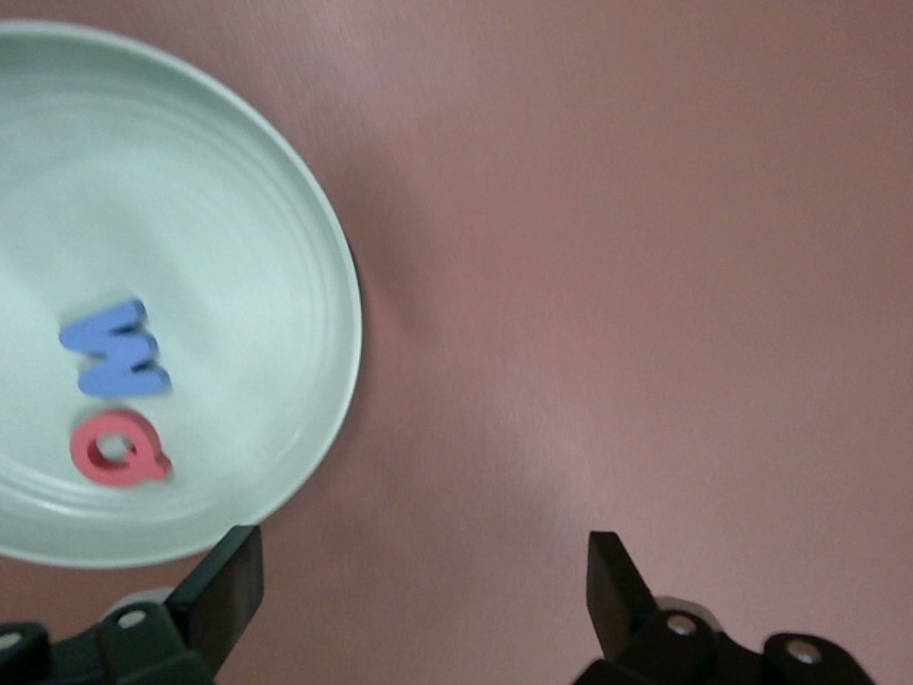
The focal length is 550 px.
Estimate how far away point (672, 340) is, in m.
0.266
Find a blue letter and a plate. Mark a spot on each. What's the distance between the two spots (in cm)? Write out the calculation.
Blue letter: at (109, 336), depth ≈ 21.4 cm
Plate: at (150, 191), depth ≈ 21.4 cm
Gap in the image plane ≈ 5.8 cm
Depth gap = 21.4 − 21.4 = 0.0 cm
Straight-line distance = √(gap in the image plane² + depth gap²) = √(5.8² + 0.0²) = 5.8 cm
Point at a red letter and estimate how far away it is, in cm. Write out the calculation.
Pixel: (144, 463)
Edge pixels: (110, 410), (126, 486)
Size in the image = √((126 − 110)² + (486 − 410)²) = 78 px
Actual size ≈ 3.3 cm
Distance = focal length × actual size ÷ size in the image = 550 × 3.3 ÷ 78 = 23.3 cm
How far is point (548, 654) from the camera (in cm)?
29.8
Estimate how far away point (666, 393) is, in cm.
27.2
